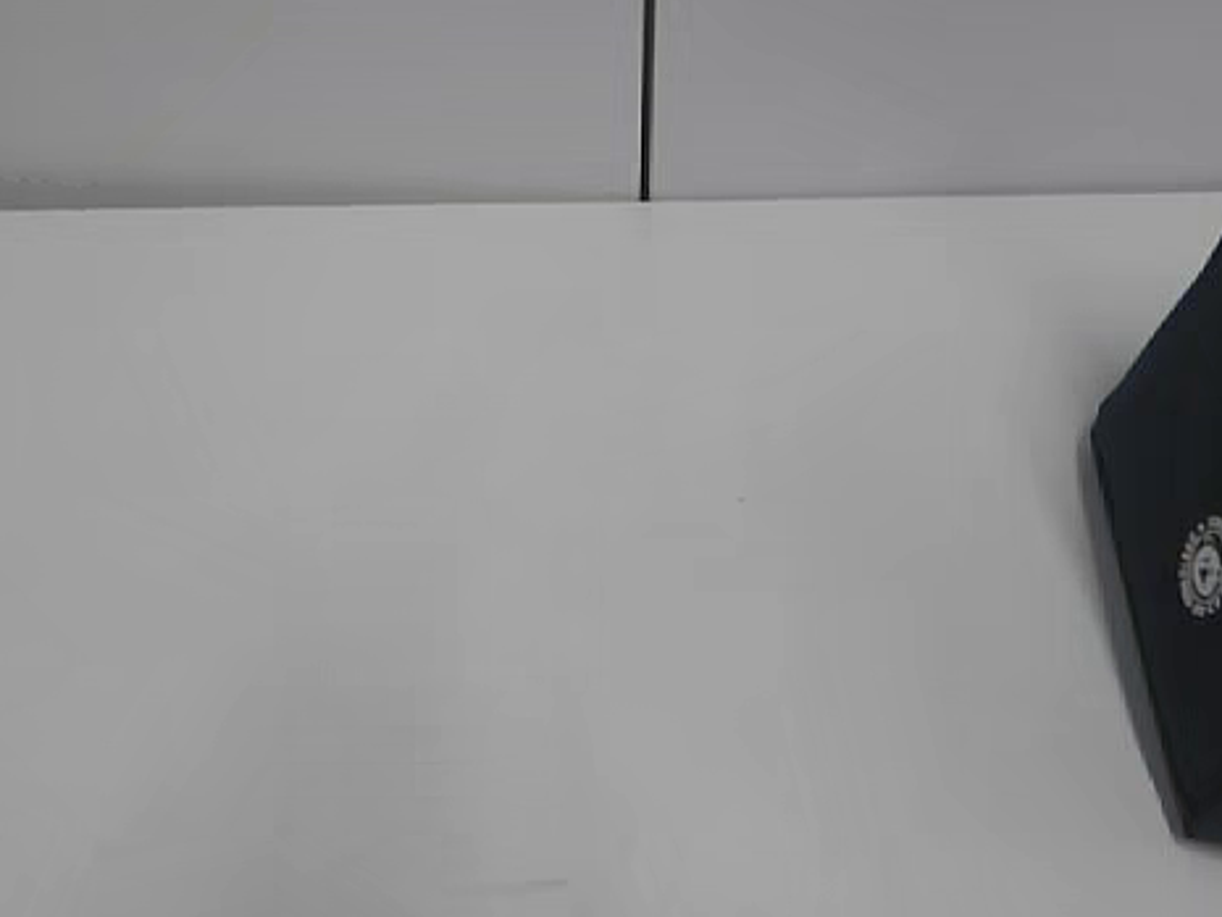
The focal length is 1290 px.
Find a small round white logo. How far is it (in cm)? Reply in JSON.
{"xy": [1207, 555], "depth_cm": 38.8}
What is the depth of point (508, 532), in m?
0.445
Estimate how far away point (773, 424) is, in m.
0.488
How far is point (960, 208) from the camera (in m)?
0.587
